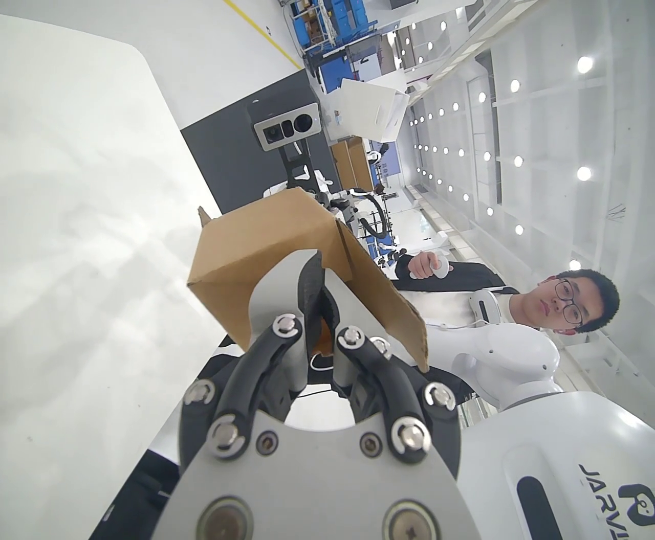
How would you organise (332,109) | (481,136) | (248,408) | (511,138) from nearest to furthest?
(248,408)
(332,109)
(511,138)
(481,136)

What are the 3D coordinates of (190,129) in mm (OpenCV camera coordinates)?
(-565, -629, 1032)

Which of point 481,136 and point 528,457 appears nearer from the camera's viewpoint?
point 528,457

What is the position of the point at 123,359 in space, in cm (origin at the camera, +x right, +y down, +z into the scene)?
(-27.9, 12.3, 33.3)

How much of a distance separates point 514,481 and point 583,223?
5.25 metres

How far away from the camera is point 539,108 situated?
3781mm

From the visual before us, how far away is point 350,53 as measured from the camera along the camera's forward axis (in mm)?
5272

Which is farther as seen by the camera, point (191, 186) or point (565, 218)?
point (565, 218)

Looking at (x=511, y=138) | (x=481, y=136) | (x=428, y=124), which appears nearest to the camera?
(x=511, y=138)

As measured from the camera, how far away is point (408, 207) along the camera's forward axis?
6.93m

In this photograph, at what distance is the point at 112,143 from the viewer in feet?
1.24

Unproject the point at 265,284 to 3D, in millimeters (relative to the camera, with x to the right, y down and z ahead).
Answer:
(-22, 5, 101)

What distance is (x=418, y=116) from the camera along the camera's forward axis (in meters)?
6.76

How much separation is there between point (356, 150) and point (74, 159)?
1019 millimetres

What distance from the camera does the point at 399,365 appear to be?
8.4 cm

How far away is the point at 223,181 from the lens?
111.5 cm

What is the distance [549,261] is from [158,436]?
19.829 ft

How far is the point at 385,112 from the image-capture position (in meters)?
0.99

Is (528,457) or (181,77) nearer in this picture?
(528,457)

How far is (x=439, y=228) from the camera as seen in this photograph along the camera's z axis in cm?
670.3

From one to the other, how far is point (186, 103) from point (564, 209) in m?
5.45

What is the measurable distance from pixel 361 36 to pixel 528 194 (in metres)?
4.86

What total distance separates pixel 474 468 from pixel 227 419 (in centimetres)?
31.4
